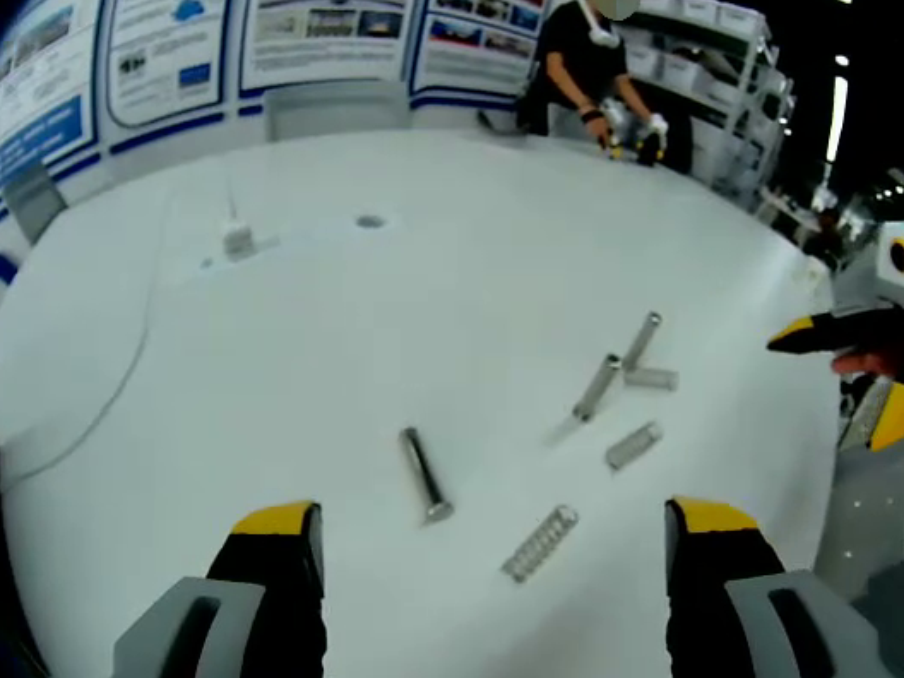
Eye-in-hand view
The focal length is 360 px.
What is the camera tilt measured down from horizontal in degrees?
42 degrees
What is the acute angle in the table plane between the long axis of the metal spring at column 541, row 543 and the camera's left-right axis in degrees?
44 degrees
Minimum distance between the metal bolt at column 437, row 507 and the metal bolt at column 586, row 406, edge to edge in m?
0.110 m
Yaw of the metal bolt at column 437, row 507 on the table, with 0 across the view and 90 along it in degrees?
66 degrees
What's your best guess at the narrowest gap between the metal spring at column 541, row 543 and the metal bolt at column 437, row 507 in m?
0.041 m
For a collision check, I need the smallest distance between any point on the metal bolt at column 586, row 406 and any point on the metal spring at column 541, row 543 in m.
0.074 m
